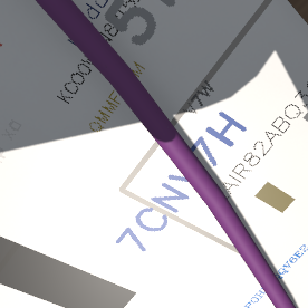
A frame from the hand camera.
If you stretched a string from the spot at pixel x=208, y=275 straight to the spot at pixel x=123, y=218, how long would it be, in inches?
1.6 inches

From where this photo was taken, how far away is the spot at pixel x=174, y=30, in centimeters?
12.7 centimeters

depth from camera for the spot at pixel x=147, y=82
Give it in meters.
0.133 meters

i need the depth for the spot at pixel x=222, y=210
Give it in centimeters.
14.9 centimeters

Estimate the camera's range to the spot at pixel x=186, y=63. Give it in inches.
5.2 inches

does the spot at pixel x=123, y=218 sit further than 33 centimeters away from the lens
No

